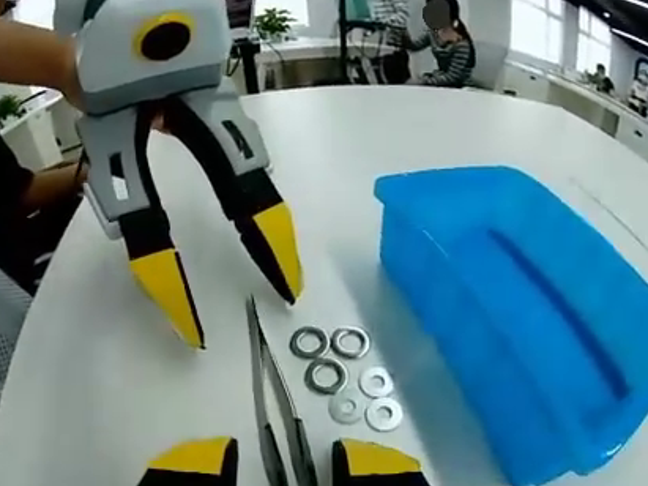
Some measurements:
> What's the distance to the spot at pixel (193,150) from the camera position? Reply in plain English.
The range from the camera to the spot at pixel (193,150) is 17.1 centimeters.
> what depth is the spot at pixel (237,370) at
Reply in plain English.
Seen from the camera, the spot at pixel (237,370) lies at a depth of 14.3 centimeters.
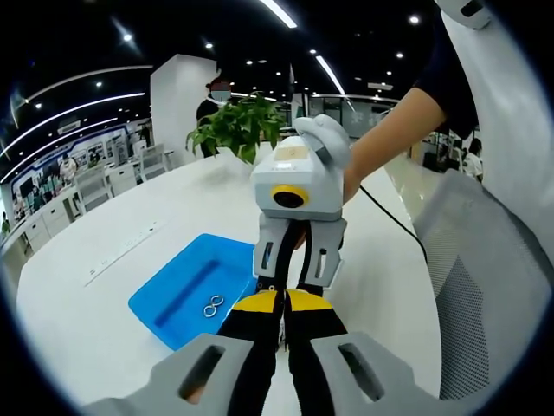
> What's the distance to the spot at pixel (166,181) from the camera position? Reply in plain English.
The range from the camera to the spot at pixel (166,181) is 77.3 centimeters.
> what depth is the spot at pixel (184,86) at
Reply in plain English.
Seen from the camera, the spot at pixel (184,86) lies at a depth of 235.7 centimeters.
